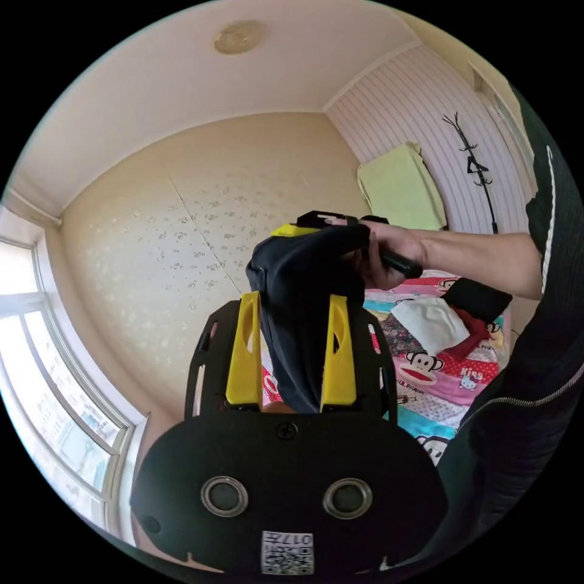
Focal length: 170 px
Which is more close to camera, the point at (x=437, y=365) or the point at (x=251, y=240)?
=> The point at (x=437, y=365)
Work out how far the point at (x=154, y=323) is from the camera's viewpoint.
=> 1.60 m
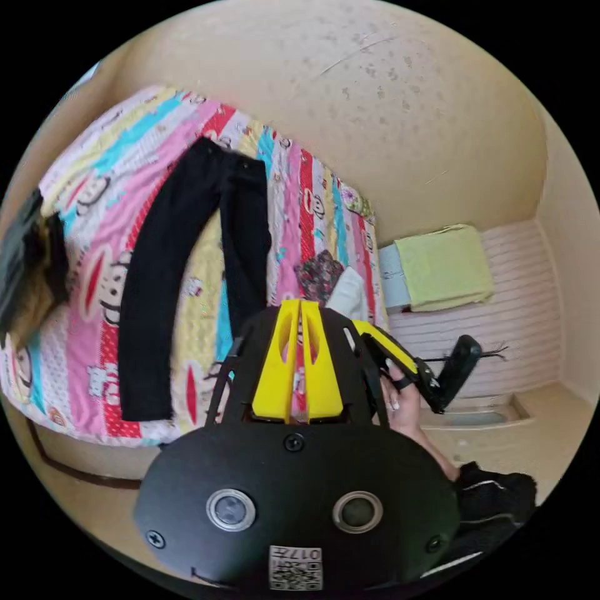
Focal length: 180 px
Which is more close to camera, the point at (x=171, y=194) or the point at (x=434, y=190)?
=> The point at (x=171, y=194)
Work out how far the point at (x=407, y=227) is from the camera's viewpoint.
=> 2.53 m
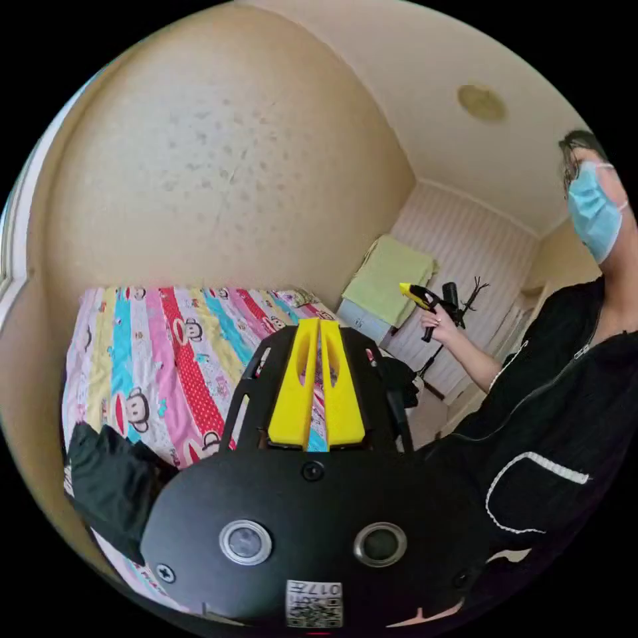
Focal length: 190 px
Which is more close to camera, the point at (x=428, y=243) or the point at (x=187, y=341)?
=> The point at (x=187, y=341)
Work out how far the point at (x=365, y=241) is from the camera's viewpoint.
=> 3.32 m
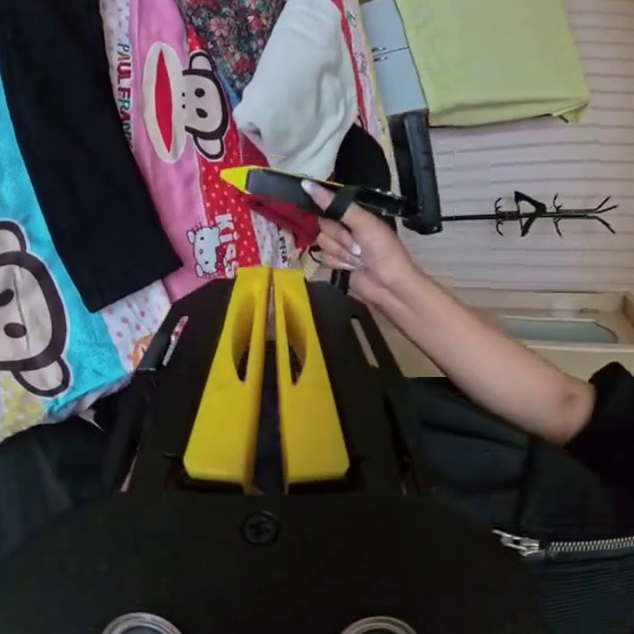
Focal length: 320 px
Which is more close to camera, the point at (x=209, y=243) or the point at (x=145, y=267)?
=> The point at (x=145, y=267)
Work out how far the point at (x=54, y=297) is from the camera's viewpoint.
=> 0.38 m
